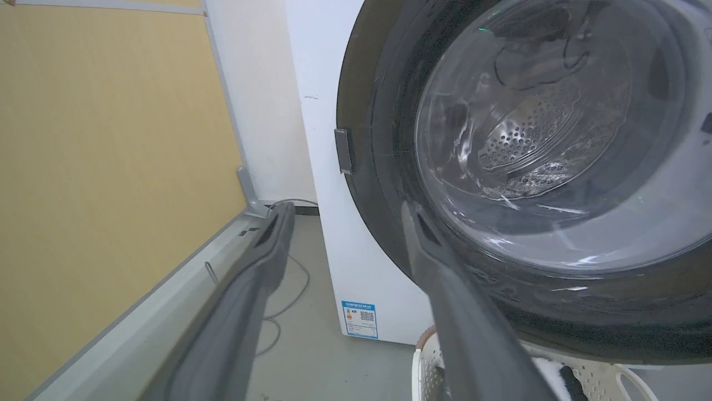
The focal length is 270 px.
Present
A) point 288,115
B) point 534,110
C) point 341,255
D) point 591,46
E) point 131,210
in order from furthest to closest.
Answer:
point 288,115
point 131,210
point 341,255
point 534,110
point 591,46

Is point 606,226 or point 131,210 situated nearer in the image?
point 606,226

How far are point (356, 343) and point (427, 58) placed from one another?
59.9cm

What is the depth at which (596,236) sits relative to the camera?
1.198 ft

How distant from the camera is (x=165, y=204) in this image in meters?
0.788

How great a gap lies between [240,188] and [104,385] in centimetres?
70.0

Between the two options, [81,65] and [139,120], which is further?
[139,120]

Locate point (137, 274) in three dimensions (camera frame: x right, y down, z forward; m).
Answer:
(-0.583, 0.218, 0.714)

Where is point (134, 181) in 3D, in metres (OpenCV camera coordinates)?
(-0.573, -0.029, 0.696)

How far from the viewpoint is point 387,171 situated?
0.375 m

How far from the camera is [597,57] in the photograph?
302mm

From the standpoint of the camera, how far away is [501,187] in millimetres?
406

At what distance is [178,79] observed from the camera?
0.804 m

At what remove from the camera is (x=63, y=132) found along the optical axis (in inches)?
21.35

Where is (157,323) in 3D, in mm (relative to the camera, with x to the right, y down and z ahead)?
(-553, 368, 748)

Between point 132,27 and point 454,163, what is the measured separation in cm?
84.4

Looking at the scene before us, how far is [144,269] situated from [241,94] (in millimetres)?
662

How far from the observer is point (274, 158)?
111.9 cm

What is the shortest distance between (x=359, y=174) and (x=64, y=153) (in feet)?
2.116

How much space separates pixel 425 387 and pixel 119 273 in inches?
29.73

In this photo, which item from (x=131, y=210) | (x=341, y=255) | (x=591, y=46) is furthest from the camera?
(x=131, y=210)

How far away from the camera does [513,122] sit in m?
0.367

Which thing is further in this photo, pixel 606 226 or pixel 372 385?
pixel 372 385
